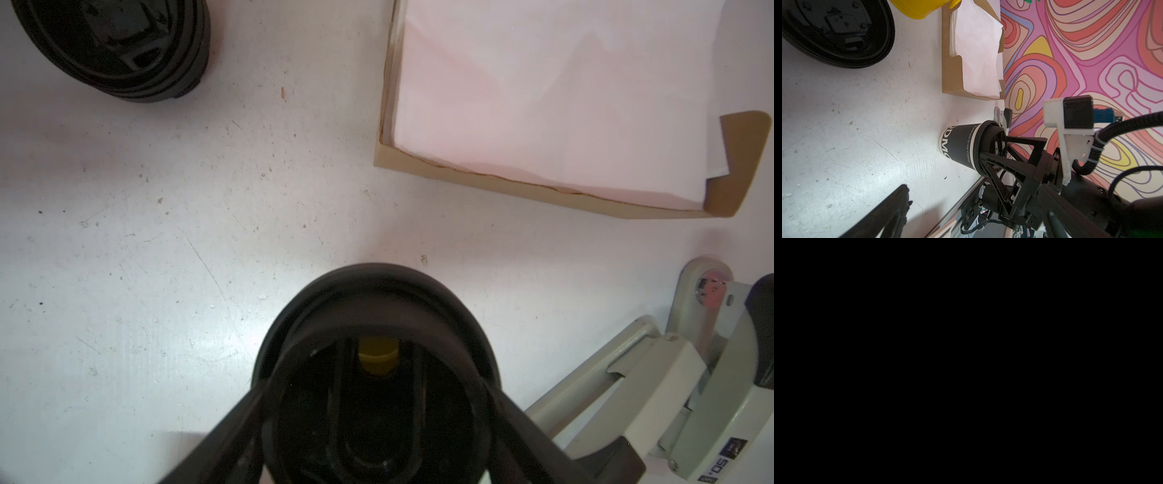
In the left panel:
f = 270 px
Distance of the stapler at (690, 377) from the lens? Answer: 18.5cm.
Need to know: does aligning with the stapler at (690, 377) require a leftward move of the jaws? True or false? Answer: False.
